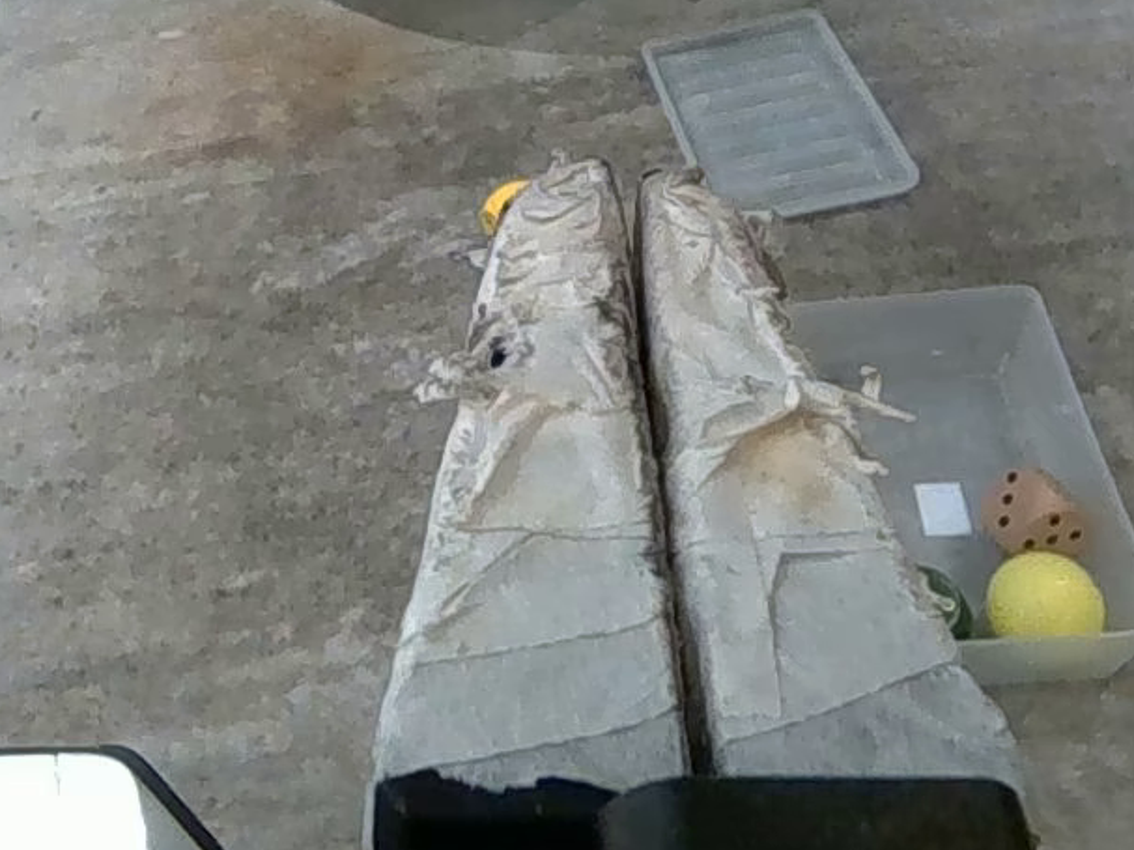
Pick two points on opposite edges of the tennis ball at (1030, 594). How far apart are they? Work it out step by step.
Physical span ≈ 6.4 cm
Edge pixels: (987, 594), (1101, 594)
Span in pixels = 1101 - 987 = 114 px
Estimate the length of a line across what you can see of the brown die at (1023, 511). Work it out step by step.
Physical span ≈ 5.3 cm
Edge pixels: (989, 510), (1078, 513)
Span in pixels = √((1078 - 989)² + (513 - 510)²) = 89 px
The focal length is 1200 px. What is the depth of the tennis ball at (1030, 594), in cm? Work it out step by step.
Distance from the camera = focal length × physical span / span in pixels = 1200 × 6.4 / 114 = 67.4 cm
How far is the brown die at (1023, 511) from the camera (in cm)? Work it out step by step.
Distance from the camera = focal length × physical span / span in pixels = 1200 × 5.3 / 89 = 71.5 cm
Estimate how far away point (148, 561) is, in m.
0.869
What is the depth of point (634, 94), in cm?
117.5
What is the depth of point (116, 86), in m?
1.281
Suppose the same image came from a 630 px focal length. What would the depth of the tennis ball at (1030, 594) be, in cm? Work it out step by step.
Distance from the camera = focal length × physical span / span in pixels = 630 × 6.4 / 114 = 35.4 cm
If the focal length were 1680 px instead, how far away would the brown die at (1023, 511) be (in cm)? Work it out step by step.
Distance from the camera = focal length × physical span / span in pixels = 1680 × 5.3 / 89 = 100.0 cm
